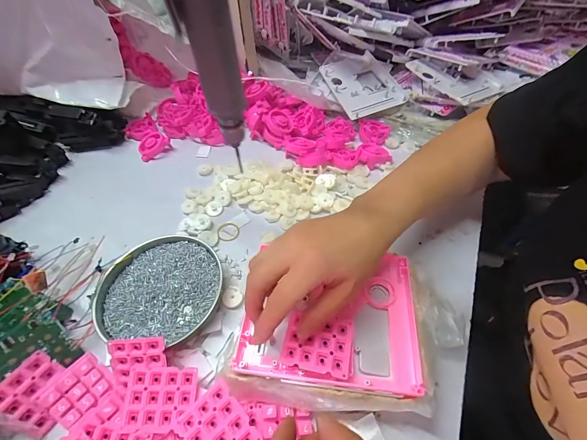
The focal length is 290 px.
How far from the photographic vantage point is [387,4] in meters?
0.562

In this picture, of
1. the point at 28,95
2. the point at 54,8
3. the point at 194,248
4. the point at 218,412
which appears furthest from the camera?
the point at 28,95

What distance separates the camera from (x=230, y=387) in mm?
255

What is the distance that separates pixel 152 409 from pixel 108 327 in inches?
4.04

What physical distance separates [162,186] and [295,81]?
0.961 feet

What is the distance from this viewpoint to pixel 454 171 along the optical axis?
1.023 ft

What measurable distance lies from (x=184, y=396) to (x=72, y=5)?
0.518 metres

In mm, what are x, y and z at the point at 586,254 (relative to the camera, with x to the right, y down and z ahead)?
(191, 22, 190)

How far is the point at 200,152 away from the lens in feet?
1.647

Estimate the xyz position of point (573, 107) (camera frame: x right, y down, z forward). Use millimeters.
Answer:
(213, -86, 222)

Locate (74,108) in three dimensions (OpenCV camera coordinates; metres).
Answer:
(-0.361, -0.183, 0.480)

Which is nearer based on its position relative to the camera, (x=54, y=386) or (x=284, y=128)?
(x=54, y=386)

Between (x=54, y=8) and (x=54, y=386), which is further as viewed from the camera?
(x=54, y=8)

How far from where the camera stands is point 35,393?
0.256 metres

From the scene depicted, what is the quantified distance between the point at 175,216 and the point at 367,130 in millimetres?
339

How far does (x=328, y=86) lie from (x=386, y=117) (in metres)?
0.123

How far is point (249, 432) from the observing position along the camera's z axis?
0.774ft

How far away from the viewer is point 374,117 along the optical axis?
50.8 centimetres

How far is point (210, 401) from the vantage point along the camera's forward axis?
0.250 m

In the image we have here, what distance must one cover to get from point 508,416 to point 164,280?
51.0 cm

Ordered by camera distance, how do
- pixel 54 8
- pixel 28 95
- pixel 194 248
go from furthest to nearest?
pixel 28 95 → pixel 54 8 → pixel 194 248

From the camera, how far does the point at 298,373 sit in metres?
0.251

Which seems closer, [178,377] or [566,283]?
[566,283]
